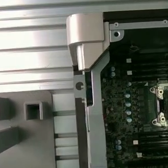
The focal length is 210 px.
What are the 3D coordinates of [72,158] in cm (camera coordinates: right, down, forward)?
(-2.1, 13.4, 36.2)

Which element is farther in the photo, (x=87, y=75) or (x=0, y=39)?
(x=0, y=39)

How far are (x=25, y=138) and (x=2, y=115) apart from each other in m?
0.058

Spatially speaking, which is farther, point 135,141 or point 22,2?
point 22,2

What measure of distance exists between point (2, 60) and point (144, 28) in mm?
268

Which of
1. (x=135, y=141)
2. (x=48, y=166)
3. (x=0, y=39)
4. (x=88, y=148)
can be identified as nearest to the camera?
(x=88, y=148)

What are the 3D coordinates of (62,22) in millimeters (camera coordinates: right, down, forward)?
(-39, -113, 389)

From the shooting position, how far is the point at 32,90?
372 mm

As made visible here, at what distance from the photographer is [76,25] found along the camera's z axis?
0.213 m

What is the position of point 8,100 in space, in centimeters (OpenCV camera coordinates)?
(-13.5, 2.9, 36.8)

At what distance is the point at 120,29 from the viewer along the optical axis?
214 millimetres

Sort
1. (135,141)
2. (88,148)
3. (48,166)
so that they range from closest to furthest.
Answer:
(88,148), (135,141), (48,166)

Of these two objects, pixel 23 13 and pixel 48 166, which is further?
pixel 23 13

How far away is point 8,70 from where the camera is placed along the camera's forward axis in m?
0.378

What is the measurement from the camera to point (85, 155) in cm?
34.4

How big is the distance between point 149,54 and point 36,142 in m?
0.252

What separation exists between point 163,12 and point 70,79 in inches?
8.02

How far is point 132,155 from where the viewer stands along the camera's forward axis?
34.4 centimetres

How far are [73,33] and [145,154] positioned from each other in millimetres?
238

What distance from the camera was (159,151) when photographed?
34.4cm

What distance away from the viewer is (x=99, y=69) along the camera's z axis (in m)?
0.223

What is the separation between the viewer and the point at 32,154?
357mm

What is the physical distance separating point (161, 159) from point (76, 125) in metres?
0.159
